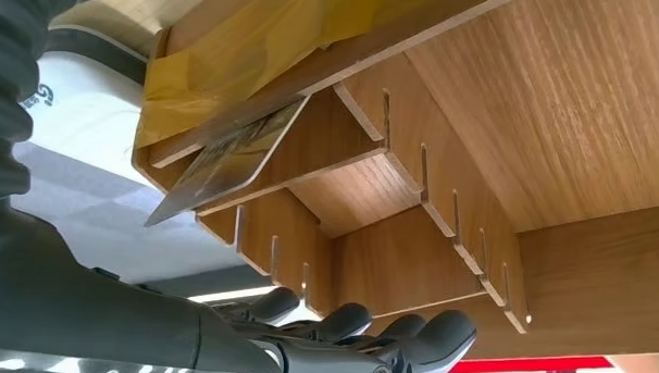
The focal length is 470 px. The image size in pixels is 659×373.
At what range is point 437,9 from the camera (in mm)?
123

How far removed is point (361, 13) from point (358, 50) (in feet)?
0.047

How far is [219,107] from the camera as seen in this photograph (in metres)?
0.170

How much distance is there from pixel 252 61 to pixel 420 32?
66mm

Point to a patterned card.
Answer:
(224, 157)

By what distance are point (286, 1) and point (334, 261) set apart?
146 millimetres

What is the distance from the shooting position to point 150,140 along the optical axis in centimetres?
18.9

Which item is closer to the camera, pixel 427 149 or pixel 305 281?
pixel 427 149

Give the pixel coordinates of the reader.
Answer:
(81,108)

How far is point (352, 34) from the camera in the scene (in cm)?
13.9

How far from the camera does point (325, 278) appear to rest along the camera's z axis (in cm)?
25.8

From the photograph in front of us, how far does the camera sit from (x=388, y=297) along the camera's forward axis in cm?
23.1

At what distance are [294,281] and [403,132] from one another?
11.1 centimetres

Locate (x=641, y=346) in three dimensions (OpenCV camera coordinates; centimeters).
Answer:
(13.0, 6.7, 18.6)

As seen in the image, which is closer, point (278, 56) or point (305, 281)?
point (278, 56)

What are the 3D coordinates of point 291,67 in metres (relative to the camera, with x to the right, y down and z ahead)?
(-0.012, -0.037, 0.151)

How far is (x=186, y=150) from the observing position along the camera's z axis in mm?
178

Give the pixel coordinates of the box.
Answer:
[592,86]

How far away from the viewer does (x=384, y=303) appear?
0.761ft
